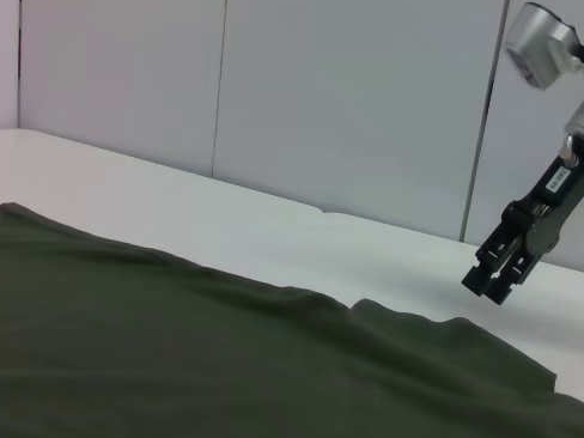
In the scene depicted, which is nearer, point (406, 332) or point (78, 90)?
point (406, 332)

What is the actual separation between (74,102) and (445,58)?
60.0 centimetres

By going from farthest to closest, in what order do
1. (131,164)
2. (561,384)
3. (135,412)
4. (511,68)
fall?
(131,164) > (511,68) > (561,384) > (135,412)

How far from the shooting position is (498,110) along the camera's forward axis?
34.19 inches

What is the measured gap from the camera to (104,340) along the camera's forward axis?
0.548 metres

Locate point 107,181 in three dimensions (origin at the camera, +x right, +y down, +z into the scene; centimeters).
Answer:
(-24.8, -5.1, 98.8)

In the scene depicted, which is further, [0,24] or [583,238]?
[0,24]

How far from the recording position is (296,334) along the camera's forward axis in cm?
59.3

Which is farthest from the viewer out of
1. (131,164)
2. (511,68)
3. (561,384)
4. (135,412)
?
(131,164)

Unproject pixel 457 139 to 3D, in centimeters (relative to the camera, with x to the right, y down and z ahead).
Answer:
(20.5, -9.9, 89.8)

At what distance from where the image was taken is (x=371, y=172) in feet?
3.148

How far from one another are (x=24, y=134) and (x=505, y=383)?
0.905m

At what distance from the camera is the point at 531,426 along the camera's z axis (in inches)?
18.79

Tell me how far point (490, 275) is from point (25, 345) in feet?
1.224

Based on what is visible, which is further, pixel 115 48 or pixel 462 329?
pixel 115 48

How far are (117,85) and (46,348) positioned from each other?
67.2 centimetres

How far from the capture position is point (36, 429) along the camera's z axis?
433 mm

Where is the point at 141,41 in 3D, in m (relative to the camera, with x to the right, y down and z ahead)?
(-0.221, -0.263, 1.083)

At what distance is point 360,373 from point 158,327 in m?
0.164

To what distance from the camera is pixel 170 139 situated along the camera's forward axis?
1.101 metres

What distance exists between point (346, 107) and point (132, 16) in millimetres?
363

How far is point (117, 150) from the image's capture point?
1.151 meters

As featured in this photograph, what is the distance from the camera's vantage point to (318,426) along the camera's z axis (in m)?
0.465
